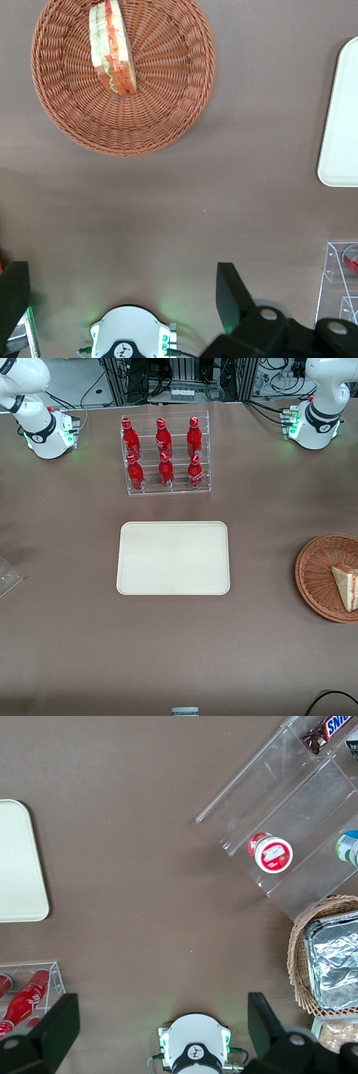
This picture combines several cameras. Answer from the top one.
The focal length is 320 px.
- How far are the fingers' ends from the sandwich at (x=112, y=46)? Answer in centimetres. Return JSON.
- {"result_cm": 35.5}
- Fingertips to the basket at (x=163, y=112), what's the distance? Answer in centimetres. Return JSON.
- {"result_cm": 42.8}
